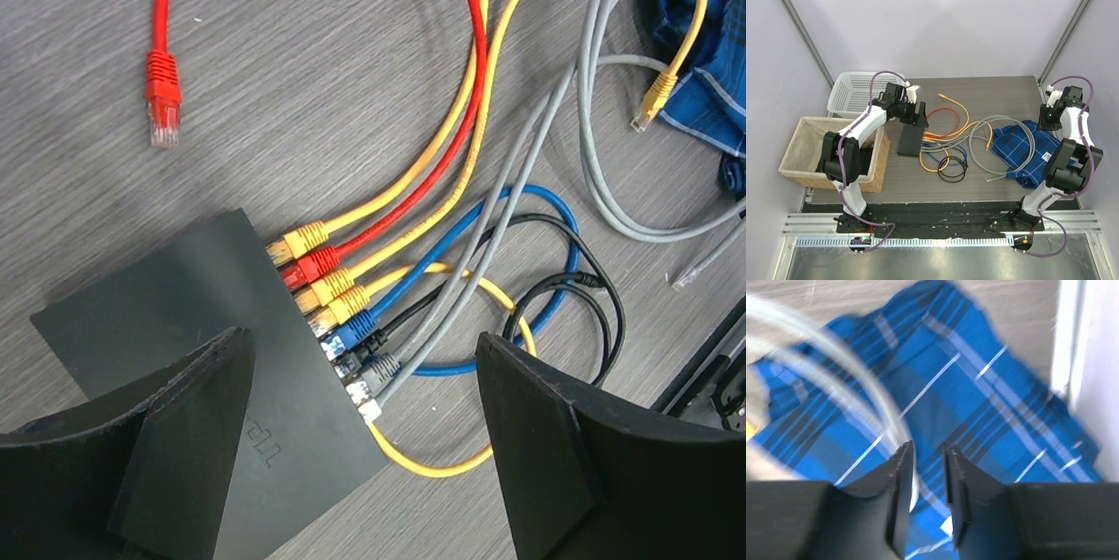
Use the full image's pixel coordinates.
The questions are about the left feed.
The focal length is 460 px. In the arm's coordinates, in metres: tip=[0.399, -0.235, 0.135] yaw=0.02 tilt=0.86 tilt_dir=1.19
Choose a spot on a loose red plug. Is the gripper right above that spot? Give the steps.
Loose red plug: pixel (163, 99)
Spot straight below the gripper: (294, 303)
Offset right in the picture ≈ -0.055 m
Offset up in the picture ≈ 0.096 m
Picture right, in the arm's axes = (cos(yaw), sin(yaw)) = (cos(0.02), sin(0.02)) = (1.000, 0.020)
Picture up, in the arm's axes = (-sin(yaw), cos(yaw)) = (-0.020, 1.000)
Move = offset right × picture right + offset up × picture up = -0.055 × (1.000, 0.020) + 0.096 × (-0.020, 1.000) = (-0.057, 0.095) m
Target = tip + move = (0.399, -0.235) + (-0.057, 0.095) = (0.342, -0.140) m
Length of the move = √((-0.057)² + 0.095²) = 0.111 m
Lined up (within 0.02 m)? 0.111 ≥ 0.02, so no
